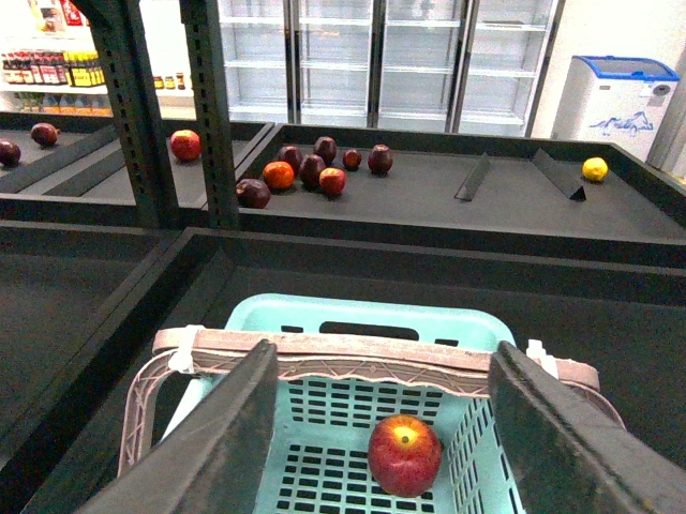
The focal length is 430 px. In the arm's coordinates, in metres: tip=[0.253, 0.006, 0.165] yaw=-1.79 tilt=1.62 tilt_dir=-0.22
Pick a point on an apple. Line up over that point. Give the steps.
Apple: pixel (404, 454)
Going straight down, the gripper lands: below the image
Error right in the image ≈ 0.067 m
Error up in the image ≈ 0.220 m
Image right, in the arm's axes = (cos(yaw), sin(yaw)) = (cos(-1.79), sin(-1.79)) = (-0.217, -0.976)
Image up, in the arm's axes = (-sin(yaw), cos(yaw)) = (0.976, -0.217)
Move = error right * image right + error up * image up = 0.067 * (-0.217, -0.976) + 0.220 * (0.976, -0.217) = (0.200, -0.113) m
Goal = tip + move = (0.253, 0.006) + (0.200, -0.113) = (0.453, -0.107) m
Distance to move = sqrt(0.200^2 + (-0.113)^2) = 0.230 m
Already lined up (within 0.02 m)? 0.230 >= 0.02, so no
